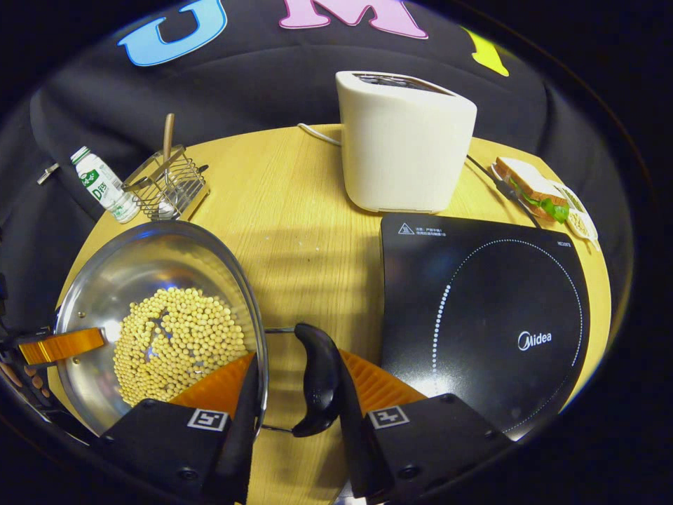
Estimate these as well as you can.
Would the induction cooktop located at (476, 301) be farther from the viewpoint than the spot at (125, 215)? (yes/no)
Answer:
No.
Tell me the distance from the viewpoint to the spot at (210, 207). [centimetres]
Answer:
Roughly 29.5 centimetres.
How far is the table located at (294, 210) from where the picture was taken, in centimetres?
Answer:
Roughly 28.2 centimetres.
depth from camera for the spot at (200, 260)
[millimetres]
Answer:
Roughly 177 millimetres.
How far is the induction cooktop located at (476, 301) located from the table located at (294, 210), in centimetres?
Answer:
Roughly 23.5 centimetres.
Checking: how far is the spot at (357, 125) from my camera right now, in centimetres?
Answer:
Roughly 17.5 centimetres.
